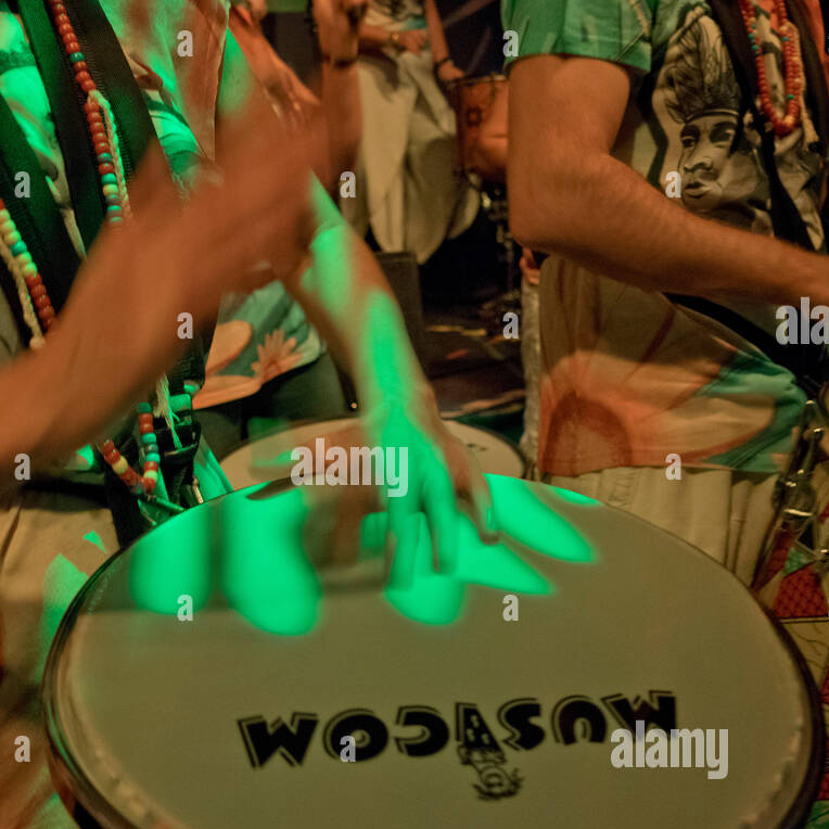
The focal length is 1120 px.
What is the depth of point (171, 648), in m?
0.584
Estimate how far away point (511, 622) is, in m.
0.618
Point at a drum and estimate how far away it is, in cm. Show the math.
Pixel: (429, 731)
Endpoints: (51, 714), (818, 742)
Size in the image = √((818 − 51)² + (742 − 714)²) = 768 px
Physical size ≈ 37.7 cm
Distance from the camera = focal length × physical size / size in the image = 1120 × 37.7 / 768 = 55.0 cm
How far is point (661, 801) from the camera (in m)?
0.522
